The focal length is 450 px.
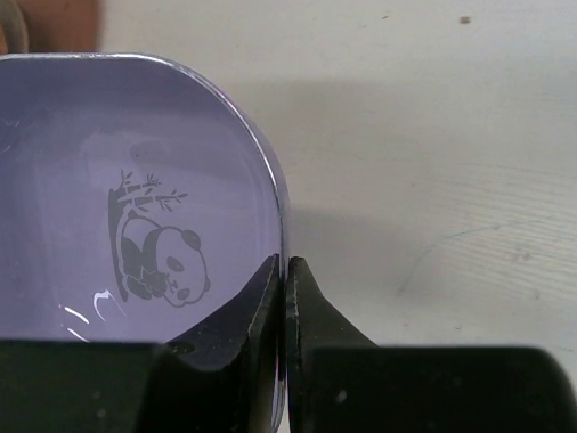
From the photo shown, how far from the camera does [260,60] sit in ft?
1.185

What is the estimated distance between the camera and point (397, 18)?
1.017 ft

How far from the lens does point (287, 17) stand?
35.5 cm

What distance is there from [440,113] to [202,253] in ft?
0.625

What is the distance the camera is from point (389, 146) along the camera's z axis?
0.298 metres

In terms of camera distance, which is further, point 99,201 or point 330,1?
point 330,1

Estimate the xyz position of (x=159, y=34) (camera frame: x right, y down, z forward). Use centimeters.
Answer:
(-12.1, -17.1, 42.3)

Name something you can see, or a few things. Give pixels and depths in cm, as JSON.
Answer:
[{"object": "lavender plate", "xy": [112, 190], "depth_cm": 18.1}]

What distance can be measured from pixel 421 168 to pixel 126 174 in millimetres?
185

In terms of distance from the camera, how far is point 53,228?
19.0 centimetres

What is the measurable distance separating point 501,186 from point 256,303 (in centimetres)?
21.1

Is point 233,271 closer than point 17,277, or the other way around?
point 233,271

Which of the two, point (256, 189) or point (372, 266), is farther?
point (372, 266)

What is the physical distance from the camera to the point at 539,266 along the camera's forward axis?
24.5 centimetres

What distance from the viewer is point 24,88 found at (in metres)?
0.161

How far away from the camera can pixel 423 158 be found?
0.285 meters

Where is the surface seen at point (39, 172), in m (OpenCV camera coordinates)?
(-0.101, -0.018, 0.184)
